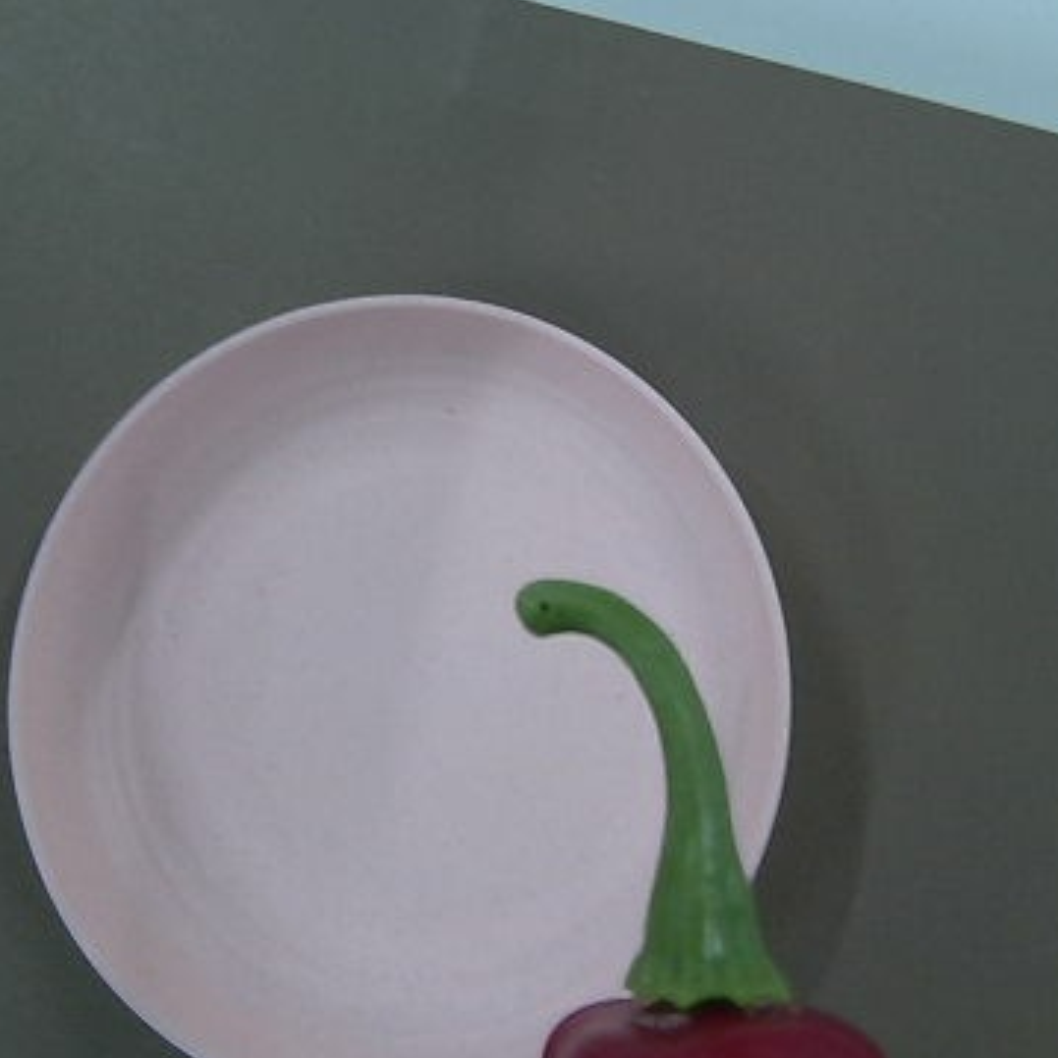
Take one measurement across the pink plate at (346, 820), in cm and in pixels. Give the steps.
Real size ≈ 20.0 cm
Edges: (104, 975), (671, 408)
Size in the image = √((671 - 104)² + (975 - 408)²) = 802 px
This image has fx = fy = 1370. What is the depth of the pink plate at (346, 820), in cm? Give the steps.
Depth = focal length · real size / size in the image = 1370 · 20.0 / 802 = 34.2 cm
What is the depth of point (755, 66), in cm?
38.8
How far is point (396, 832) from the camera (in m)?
0.359
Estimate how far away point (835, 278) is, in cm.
37.5
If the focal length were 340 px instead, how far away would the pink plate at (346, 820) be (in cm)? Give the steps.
Depth = focal length · real size / size in the image = 340 · 20.0 / 802 = 8.5 cm
